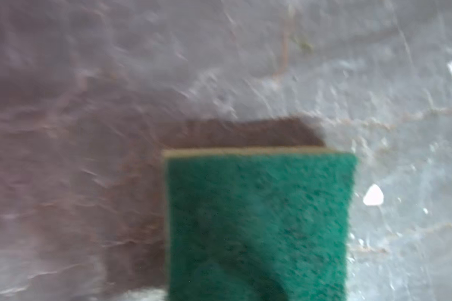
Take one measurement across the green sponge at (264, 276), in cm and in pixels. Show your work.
Real span ≈ 6.5 cm
Edge pixels: (169, 278), (345, 276)
Span in the image = √((345 − 169)² + (278 − 276)²) = 176 px
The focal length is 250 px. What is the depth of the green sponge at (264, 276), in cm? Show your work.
Distance from the camera = focal length × real span ÷ span in the image = 250 × 6.5 ÷ 176 = 9.2 cm
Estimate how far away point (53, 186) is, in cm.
10.3
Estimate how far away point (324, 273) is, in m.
0.09
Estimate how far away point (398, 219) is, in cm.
11.8
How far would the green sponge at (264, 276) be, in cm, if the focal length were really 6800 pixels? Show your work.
Distance from the camera = focal length × real span ÷ span in the image = 6800 × 6.5 ÷ 176 = 251.1 cm
